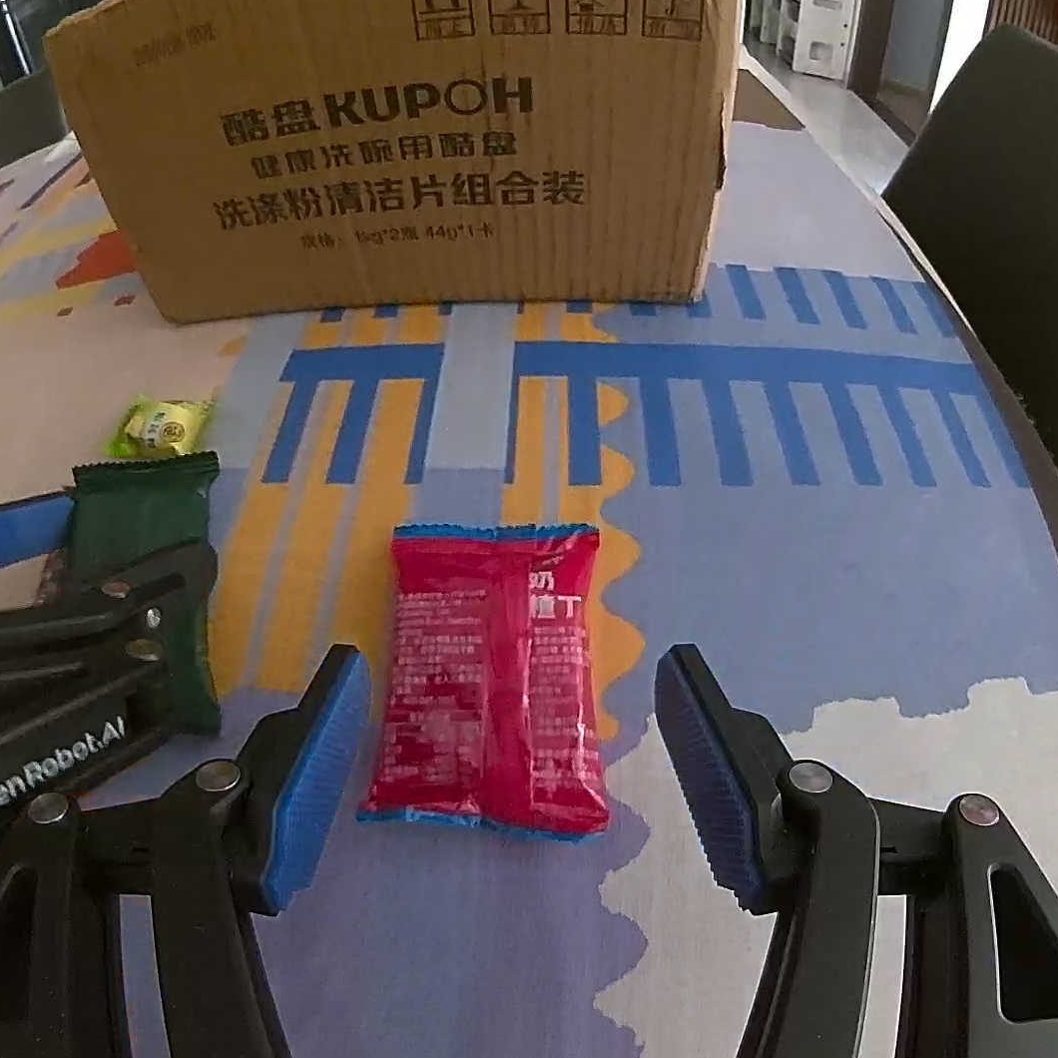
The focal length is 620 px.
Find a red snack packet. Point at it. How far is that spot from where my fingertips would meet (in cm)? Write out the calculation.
Where the fingertips would meet: at (518, 660), depth: about 12.9 cm
Red snack packet: at (490, 734), depth: about 12.6 cm
Forward = object depth - fingertip depth = 12.6 - 12.9 = -0.3 cm
Right of the fingertips: about -0.6 cm
Down from the fingertips: about 1.6 cm
Distance = sqrt(forward^2 + right^2 + down^2) = sqrt((-0.3)^2 + (-0.6)^2 + 1.6^2) = 1.7 cm
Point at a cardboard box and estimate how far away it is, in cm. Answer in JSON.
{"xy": [473, 98], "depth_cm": 15.7}
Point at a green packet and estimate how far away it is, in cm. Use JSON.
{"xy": [157, 427], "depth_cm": 19.1}
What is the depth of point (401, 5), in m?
0.131
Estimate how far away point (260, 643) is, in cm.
15.8
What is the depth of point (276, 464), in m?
0.194
